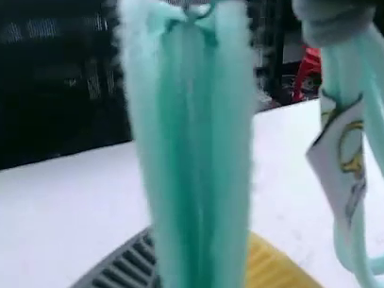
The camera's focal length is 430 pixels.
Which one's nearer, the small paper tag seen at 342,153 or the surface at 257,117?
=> The small paper tag seen at 342,153
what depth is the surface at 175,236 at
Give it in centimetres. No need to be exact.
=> 8 centimetres
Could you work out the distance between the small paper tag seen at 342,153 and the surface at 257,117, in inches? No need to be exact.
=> 18 inches
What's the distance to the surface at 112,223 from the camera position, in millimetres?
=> 398 millimetres
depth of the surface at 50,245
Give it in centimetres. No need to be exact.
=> 38 centimetres
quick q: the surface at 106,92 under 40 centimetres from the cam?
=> No
